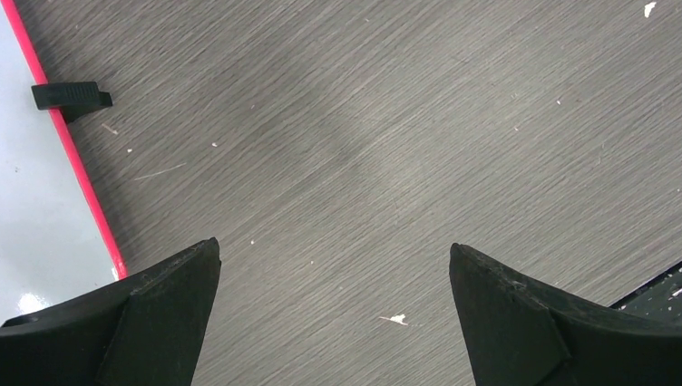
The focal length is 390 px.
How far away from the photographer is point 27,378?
0.189 feet

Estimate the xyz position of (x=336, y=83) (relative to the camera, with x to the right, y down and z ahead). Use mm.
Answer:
(-3, -72, 261)

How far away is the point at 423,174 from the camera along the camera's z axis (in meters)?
0.280

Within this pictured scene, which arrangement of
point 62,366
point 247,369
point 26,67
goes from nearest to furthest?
point 62,366 < point 26,67 < point 247,369

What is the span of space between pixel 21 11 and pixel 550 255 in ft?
1.298

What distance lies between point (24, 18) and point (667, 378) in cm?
32.6

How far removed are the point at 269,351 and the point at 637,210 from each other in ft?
1.001

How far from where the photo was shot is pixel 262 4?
0.247 metres

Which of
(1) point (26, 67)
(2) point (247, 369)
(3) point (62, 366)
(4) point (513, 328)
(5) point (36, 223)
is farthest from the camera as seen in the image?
(2) point (247, 369)

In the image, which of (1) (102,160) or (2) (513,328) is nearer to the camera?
(2) (513,328)

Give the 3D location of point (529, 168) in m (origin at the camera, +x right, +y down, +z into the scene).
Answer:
(0.137, -0.018, 0.285)

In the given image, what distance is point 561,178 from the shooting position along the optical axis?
11.40 inches

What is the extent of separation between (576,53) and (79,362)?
0.316 metres

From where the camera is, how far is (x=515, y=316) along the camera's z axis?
94 millimetres

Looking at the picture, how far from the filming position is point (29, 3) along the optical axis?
0.771 ft

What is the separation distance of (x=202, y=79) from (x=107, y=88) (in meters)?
0.060

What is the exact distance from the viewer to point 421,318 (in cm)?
30.6

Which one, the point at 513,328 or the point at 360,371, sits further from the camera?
the point at 360,371

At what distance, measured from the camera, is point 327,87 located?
0.856 feet

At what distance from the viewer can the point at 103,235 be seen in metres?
0.244

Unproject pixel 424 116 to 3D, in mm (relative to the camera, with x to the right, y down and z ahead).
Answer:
(58, -53, 271)

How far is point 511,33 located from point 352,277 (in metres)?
0.202
